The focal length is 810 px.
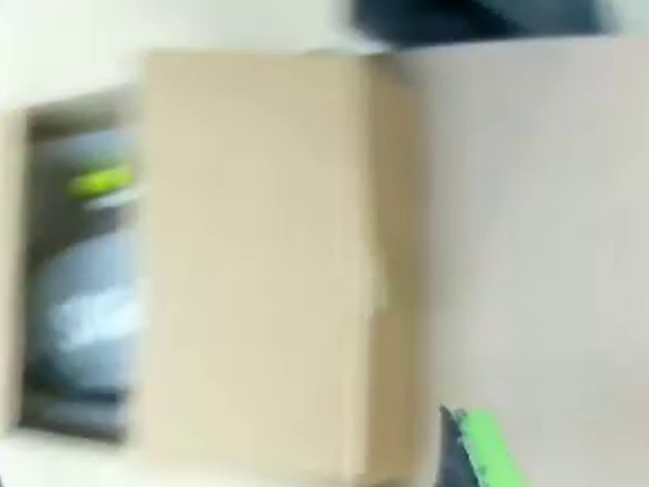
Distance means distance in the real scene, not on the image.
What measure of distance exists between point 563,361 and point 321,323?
0.16 meters

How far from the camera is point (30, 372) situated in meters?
0.56

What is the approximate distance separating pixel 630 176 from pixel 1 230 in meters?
0.43

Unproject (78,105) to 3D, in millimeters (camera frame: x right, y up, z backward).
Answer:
(-170, 98, -546)

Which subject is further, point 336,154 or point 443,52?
point 443,52

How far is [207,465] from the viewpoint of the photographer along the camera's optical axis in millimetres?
456

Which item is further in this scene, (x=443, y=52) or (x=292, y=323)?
(x=443, y=52)

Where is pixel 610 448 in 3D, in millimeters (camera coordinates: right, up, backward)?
(176, -121, -464)

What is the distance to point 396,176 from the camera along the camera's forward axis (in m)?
0.51

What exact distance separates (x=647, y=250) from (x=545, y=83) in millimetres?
123

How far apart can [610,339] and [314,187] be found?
0.20 m

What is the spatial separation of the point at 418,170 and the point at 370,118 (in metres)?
0.09

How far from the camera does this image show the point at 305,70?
45.5 cm

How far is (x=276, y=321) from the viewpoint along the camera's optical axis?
45.0cm

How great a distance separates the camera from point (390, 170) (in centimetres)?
50.0

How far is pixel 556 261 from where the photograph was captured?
19.36 inches

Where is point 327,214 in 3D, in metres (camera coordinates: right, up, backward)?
(0.002, 0.016, -0.445)

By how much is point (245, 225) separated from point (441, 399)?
17.3cm

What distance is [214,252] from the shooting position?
46.4 centimetres

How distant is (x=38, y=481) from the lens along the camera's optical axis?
0.53 meters
